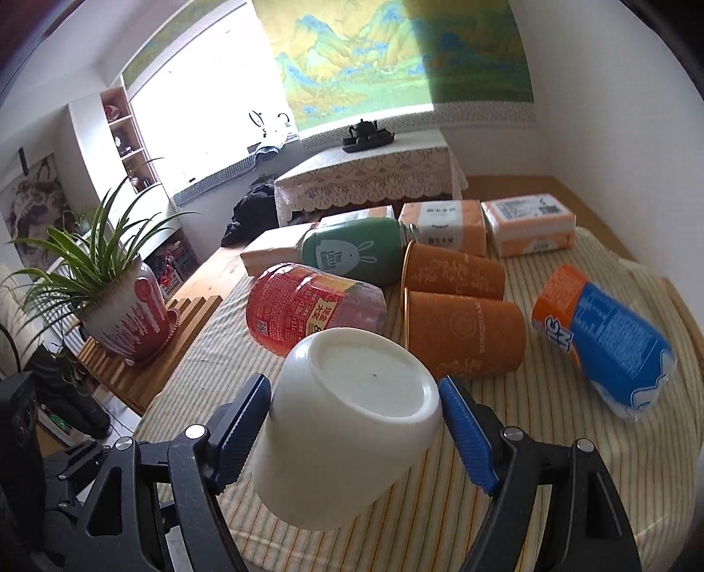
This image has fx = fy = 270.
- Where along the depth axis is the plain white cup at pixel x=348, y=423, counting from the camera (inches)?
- About 3.3 in.
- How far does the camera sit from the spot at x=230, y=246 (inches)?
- About 59.1 in.
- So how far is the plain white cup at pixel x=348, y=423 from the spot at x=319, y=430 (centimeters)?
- About 1.1 cm.
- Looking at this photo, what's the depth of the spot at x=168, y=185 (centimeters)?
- About 197.5 cm.
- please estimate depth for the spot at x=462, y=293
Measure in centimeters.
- About 20.3 cm.
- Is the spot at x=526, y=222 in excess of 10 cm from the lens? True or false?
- True.
